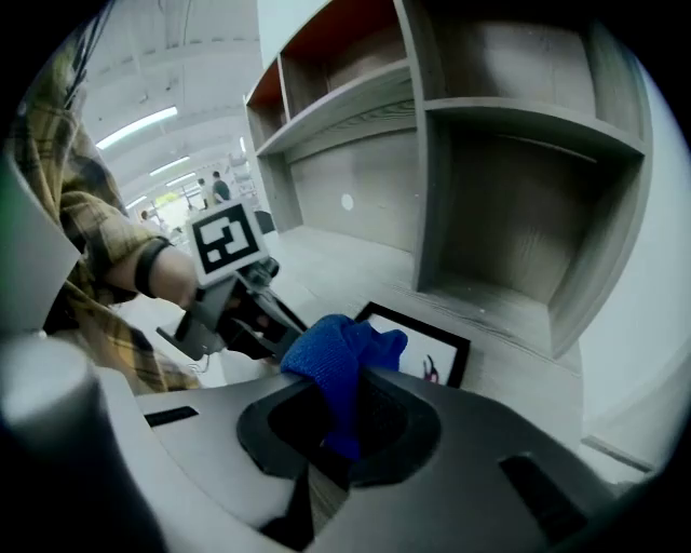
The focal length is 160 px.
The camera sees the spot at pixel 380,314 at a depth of 0.23 metres.
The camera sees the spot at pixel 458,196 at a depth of 0.25 metres.
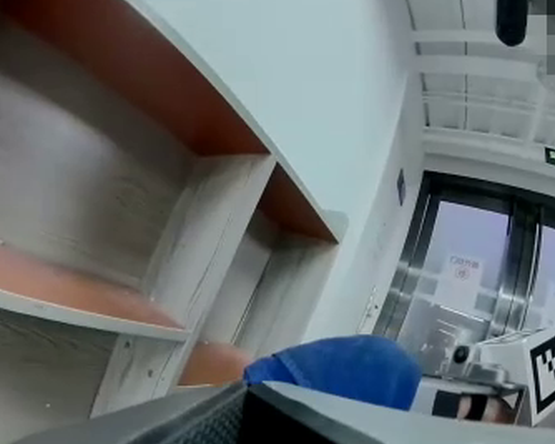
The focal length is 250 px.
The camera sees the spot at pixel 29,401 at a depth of 0.17 metres.
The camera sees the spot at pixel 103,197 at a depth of 0.25 metres.
